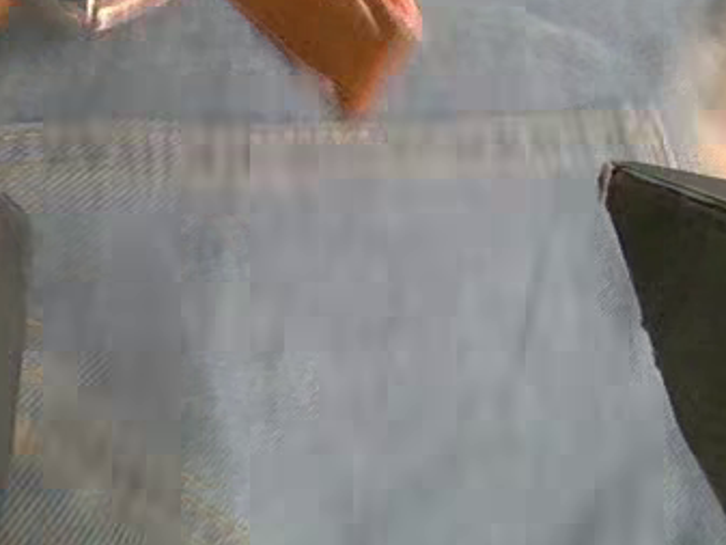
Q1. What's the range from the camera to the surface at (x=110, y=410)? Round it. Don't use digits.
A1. Sixteen centimetres

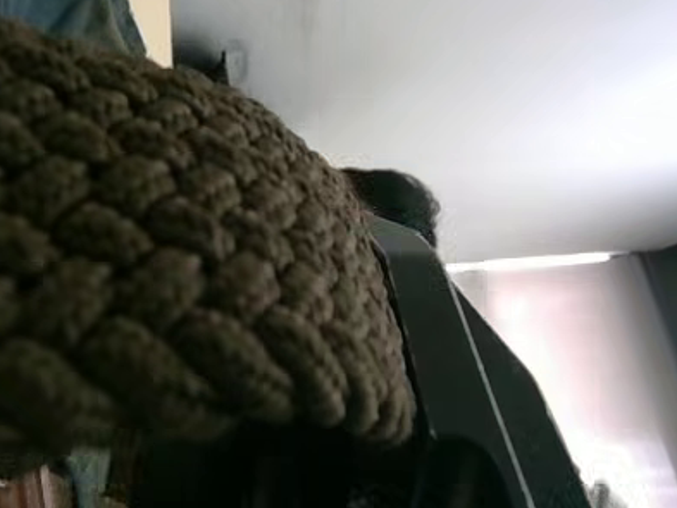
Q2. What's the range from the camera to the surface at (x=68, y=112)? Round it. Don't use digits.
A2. Five centimetres

